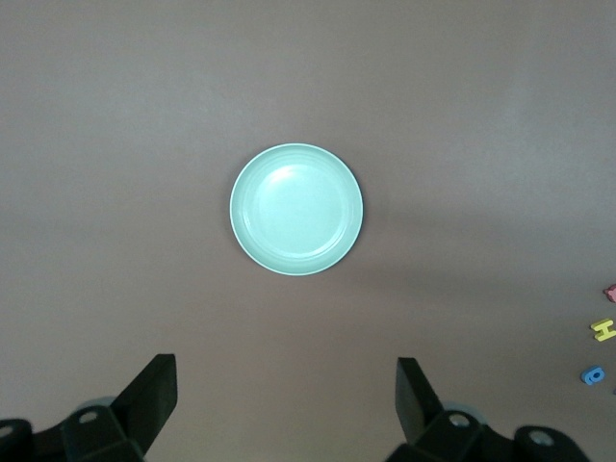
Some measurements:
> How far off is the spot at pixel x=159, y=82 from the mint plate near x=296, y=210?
roughly 27.8 cm
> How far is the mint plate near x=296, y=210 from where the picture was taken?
roughly 58.0 cm
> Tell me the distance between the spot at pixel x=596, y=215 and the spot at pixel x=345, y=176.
roughly 40.8 cm
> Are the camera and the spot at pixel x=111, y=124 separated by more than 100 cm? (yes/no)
no
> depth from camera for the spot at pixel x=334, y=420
roughly 65.4 cm
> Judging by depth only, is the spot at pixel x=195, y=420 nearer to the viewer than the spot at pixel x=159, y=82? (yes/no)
no
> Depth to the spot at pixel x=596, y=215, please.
roughly 58.8 cm
